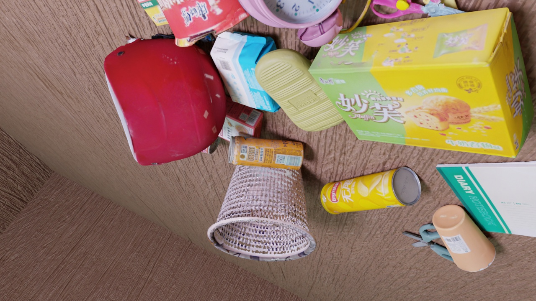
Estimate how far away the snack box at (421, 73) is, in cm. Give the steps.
Edges: (309, 71), (526, 72)
True span across the line of sight ≈ 25.7 cm
Span in pixels = sqrt((526 - 309)^2 + (72 - 71)^2) = 217 px
Focal length ≈ 380 px
Depth = focal length * true span / span in pixels = 380 * 25.7 / 217 = 45.0 cm
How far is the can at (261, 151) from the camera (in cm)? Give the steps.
Edges: (229, 149), (303, 156)
True span across the line of sight ≈ 15.0 cm
Span in pixels = sqrt((303 - 229)^2 + (156 - 149)^2) = 74 px
Depth = focal length * true span / span in pixels = 380 * 15.0 / 74 = 77.0 cm
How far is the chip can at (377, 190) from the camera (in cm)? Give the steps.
Edges: (321, 203), (420, 183)
True span across the line of sight ≈ 20.0 cm
Span in pixels = sqrt((420 - 321)^2 + (203 - 183)^2) = 101 px
Depth = focal length * true span / span in pixels = 380 * 20.0 / 101 = 75.2 cm
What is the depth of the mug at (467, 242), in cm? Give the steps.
Edges: (438, 209), (486, 268)
True span across the line of sight ≈ 14.4 cm
Span in pixels = sqrt((486 - 438)^2 + (268 - 209)^2) = 76 px
Depth = focal length * true span / span in pixels = 380 * 14.4 / 76 = 72.0 cm
